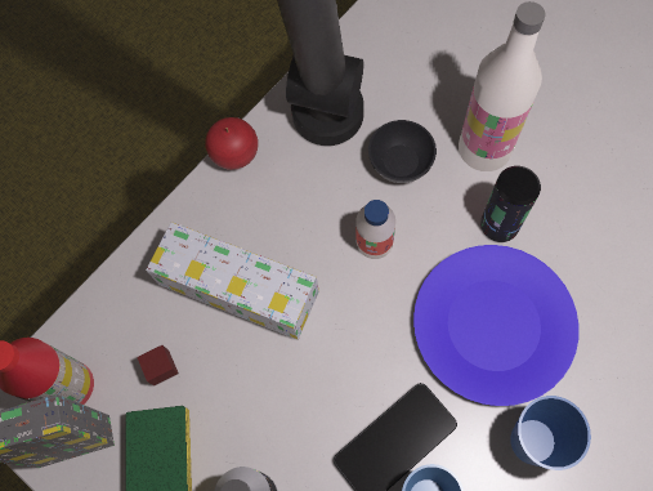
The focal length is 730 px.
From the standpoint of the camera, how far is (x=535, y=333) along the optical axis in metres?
0.936

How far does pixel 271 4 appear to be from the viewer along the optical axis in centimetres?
200.0

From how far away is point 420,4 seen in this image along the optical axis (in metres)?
1.123

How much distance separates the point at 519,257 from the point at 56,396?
1.911 feet

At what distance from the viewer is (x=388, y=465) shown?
2.906 ft

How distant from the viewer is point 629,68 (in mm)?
1069

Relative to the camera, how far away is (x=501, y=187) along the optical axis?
86.7cm

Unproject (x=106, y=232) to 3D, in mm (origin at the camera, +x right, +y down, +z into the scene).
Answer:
(-531, -32, 1788)

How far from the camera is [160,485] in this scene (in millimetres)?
870

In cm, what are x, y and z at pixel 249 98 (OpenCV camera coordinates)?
(-20.0, -38.2, 190.0)

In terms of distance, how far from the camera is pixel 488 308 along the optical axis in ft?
3.117

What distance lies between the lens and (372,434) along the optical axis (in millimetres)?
899

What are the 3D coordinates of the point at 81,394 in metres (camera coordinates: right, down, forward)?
(-0.299, 0.182, 0.912)
